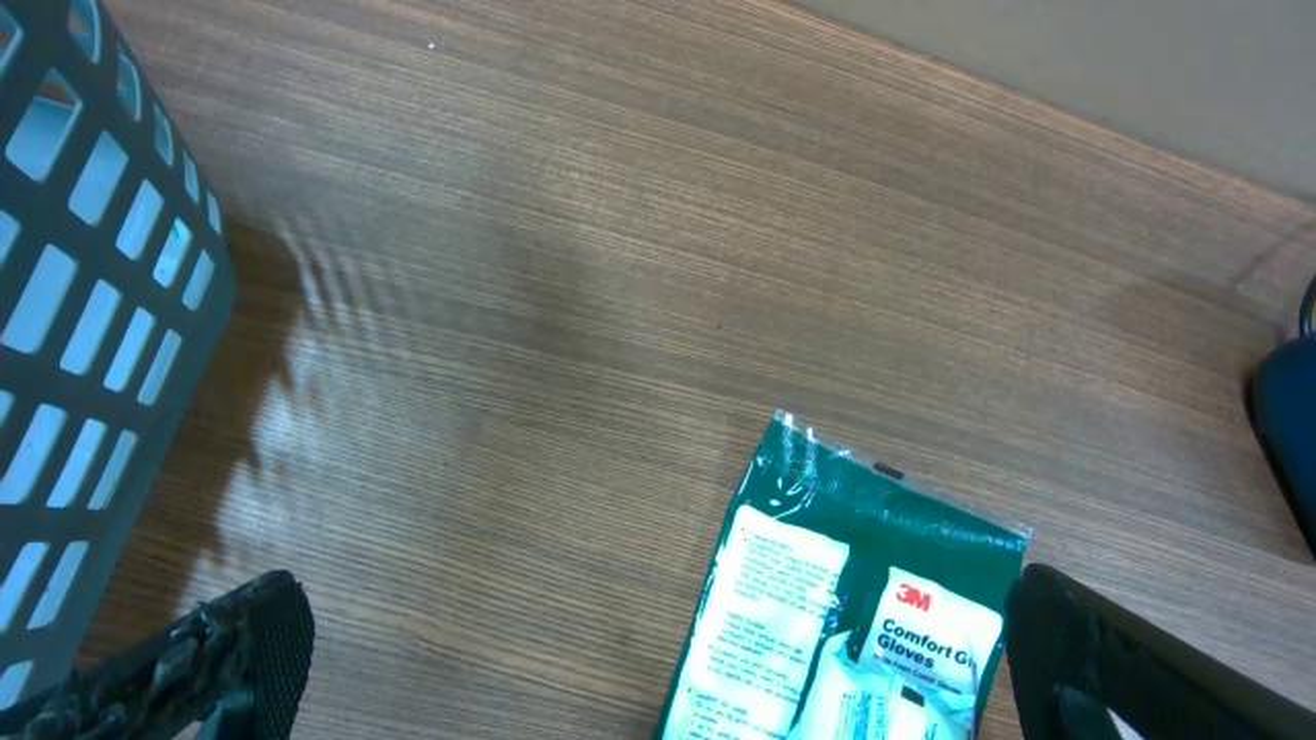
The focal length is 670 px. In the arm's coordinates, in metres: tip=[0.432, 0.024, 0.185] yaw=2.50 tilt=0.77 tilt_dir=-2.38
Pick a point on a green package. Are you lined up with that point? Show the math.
Green package: pixel (848, 636)
Where the gripper would land if lowered straight down: (578, 587)
Gap right in the image ≈ 0.114 m
Gap up in the image ≈ -0.019 m
Image right, in the arm's axes = (cos(yaw), sin(yaw)) = (cos(2.50), sin(2.50)) = (-0.801, 0.598)
Image up, in the arm's axes = (-sin(yaw), cos(yaw)) = (-0.598, -0.801)
Move = gap right × image right + gap up × image up = 0.114 × (-0.801, 0.598) + (-0.019) × (-0.598, -0.801) = (-0.080, 0.083) m
Goal = tip + move = (0.432, 0.024) + (-0.080, 0.083) = (0.352, 0.107) m
Length of the move = √((-0.080)² + 0.083²) = 0.115 m
Lined up (within 0.02 m)? 0.115 ≥ 0.02, so no
